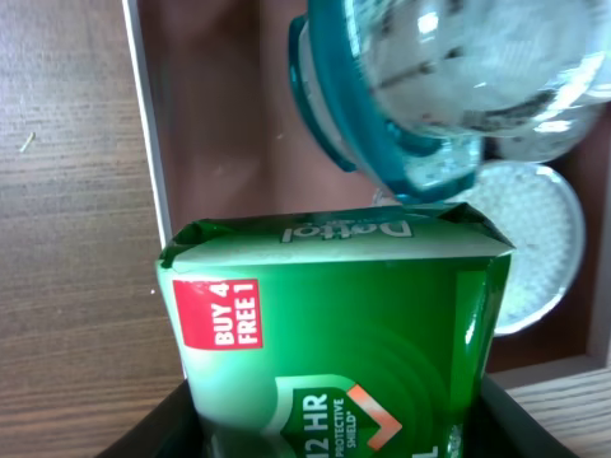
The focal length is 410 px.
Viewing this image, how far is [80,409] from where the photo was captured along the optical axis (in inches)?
10.11

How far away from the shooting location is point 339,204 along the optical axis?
9.61 inches

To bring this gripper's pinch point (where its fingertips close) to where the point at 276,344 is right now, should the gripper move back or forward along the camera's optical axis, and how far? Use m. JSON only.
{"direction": "back", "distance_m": 0.029}

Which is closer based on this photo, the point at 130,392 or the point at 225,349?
the point at 225,349

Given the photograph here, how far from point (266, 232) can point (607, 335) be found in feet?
0.643

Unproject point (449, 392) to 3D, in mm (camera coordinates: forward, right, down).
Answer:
(67, 24, 27)

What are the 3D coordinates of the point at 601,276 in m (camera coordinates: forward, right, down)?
(0.179, 0.137, 0.022)

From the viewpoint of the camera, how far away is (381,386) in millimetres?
67

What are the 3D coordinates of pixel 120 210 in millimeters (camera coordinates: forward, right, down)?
(232, -100, -10)

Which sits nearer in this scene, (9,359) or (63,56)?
(63,56)

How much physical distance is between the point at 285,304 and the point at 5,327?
24.3cm

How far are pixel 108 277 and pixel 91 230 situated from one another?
28 millimetres

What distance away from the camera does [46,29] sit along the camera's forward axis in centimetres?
20.9

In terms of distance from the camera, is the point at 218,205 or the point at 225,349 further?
the point at 218,205

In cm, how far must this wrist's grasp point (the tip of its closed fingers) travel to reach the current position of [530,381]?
13.9

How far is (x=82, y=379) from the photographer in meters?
0.252

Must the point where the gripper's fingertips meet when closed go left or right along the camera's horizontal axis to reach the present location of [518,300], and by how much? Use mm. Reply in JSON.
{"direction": "right", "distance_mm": 91}

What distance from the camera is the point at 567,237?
0.178 m

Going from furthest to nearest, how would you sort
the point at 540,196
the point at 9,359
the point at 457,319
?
the point at 9,359 → the point at 540,196 → the point at 457,319

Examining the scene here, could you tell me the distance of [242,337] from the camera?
0.065 meters

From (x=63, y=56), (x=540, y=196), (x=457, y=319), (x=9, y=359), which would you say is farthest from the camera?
(x=9, y=359)

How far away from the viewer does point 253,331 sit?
0.065 metres

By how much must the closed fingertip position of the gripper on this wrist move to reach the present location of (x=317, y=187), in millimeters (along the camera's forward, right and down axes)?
(145, 0, -58)

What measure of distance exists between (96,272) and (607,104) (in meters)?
0.268

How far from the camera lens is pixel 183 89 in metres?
0.220

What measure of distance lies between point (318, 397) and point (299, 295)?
0.019m

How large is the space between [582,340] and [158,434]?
8.06 inches
